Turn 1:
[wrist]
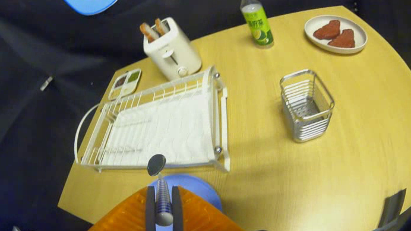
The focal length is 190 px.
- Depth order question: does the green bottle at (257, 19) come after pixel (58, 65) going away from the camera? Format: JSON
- {"result": false}
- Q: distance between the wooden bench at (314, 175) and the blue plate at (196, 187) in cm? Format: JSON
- {"result_cm": 22.1}
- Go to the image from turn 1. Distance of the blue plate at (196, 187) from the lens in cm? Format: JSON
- {"result_cm": 33.9}
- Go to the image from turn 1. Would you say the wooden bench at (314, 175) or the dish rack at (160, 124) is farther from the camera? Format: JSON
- {"result": "dish rack"}
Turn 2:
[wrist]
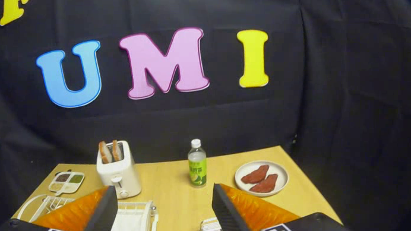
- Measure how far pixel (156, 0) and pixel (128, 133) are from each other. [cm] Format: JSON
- {"result_cm": 70.9}
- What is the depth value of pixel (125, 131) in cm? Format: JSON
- {"result_cm": 84.4}
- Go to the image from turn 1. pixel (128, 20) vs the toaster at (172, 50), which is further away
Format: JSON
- {"result": "pixel (128, 20)"}
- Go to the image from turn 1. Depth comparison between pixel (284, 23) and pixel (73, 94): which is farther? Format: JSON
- {"result": "pixel (73, 94)"}
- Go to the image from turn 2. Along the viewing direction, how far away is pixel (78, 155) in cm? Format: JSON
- {"result_cm": 85.0}
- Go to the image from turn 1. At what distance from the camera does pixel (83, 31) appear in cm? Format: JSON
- {"result_cm": 72.6}
